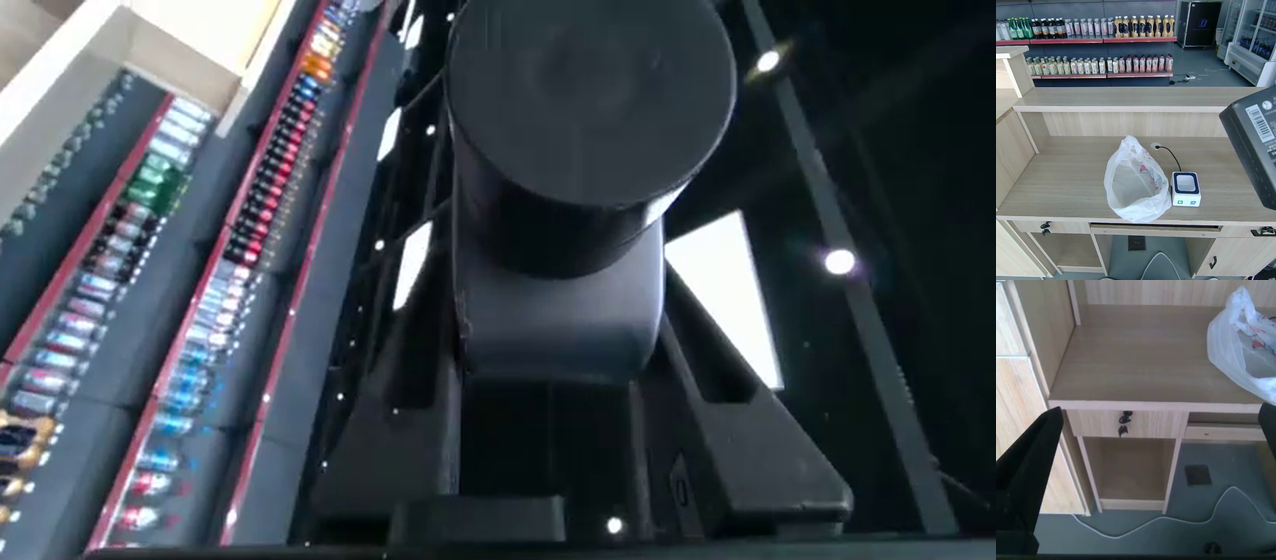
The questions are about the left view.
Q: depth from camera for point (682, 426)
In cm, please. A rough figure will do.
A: 9
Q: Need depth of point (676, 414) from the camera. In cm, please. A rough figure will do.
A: 9
